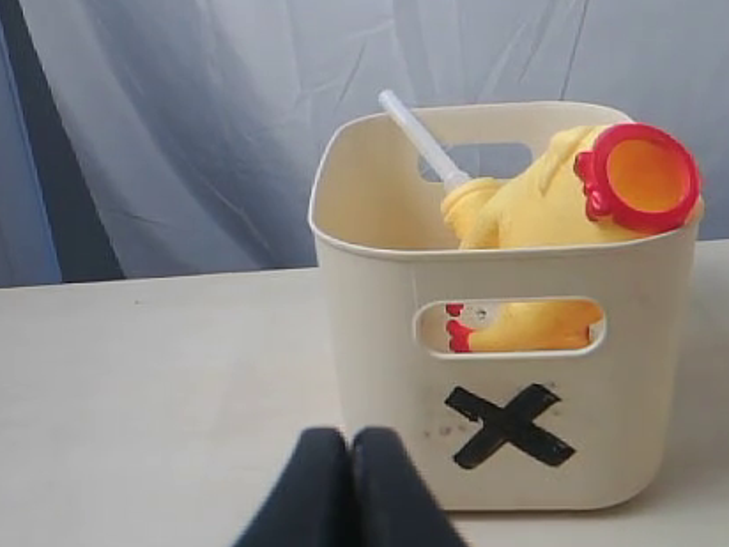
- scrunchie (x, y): Not in frame
